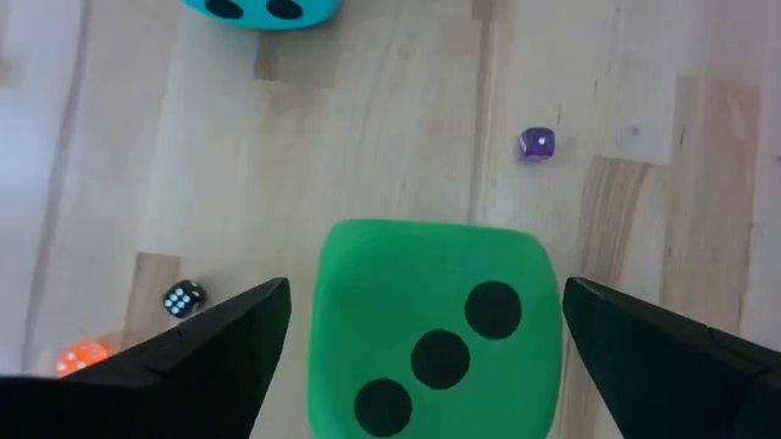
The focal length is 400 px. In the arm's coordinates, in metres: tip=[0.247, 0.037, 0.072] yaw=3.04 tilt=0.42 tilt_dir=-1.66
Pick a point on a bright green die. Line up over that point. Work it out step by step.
Bright green die: at (435, 329)
Spot straight below the gripper: (429, 290)
Offset right in the picture ≈ 0.001 m
Offset up in the picture ≈ -0.012 m
Picture right, in the arm's axes = (cos(yaw), sin(yaw)) = (cos(3.04), sin(3.04)) = (-0.995, 0.101)
Picture up, in the arm's axes = (-sin(yaw), cos(yaw)) = (-0.101, -0.995)
Move = offset right × picture right + offset up × picture up = 0.001 × (-0.995, 0.101) + (-0.012) × (-0.101, -0.995) = (0.000, 0.012) m
Goal = tip + move = (0.247, 0.037) + (0.000, 0.012) = (0.247, 0.049) m
Distance to move = √(0.000² + 0.012²) = 0.012 m
Lined up to begin with (within 0.02 m)? 0.012 < 0.02, so yes
